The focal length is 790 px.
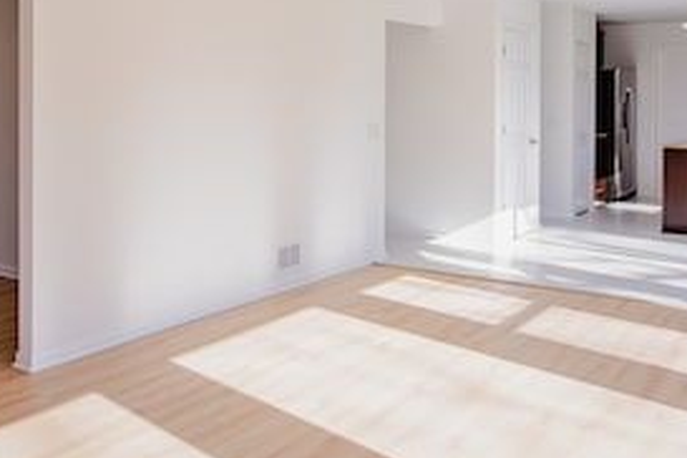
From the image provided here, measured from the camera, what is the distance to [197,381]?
4.08 meters

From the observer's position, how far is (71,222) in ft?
14.2

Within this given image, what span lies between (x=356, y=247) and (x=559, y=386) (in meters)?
2.81

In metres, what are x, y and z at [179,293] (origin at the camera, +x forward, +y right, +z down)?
(5.01, -0.98, 0.36)

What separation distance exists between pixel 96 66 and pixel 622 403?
317cm

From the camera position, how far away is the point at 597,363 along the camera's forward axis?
4.17 metres

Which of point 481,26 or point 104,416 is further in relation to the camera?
point 481,26

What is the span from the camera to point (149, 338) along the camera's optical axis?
476 cm

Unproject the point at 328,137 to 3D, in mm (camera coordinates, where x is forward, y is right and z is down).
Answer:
(5987, -102, -712)

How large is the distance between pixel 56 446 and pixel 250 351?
50.7 inches

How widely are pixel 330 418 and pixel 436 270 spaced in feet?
9.29

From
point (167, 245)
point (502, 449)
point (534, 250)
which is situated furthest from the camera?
point (534, 250)

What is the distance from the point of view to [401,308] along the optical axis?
17.4ft

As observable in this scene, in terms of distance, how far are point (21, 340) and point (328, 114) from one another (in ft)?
8.72

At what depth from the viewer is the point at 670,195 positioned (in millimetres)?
7974

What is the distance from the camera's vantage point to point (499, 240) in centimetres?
741

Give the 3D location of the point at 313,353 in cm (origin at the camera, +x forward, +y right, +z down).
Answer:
(445, -15, 65)

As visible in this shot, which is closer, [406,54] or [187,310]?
[187,310]

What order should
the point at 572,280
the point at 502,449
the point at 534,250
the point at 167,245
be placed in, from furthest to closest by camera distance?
the point at 534,250
the point at 572,280
the point at 167,245
the point at 502,449

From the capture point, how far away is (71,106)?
13.9 ft

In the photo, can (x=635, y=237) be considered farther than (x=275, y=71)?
Yes

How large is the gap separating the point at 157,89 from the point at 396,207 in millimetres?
3727

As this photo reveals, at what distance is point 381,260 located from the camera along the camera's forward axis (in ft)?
21.9
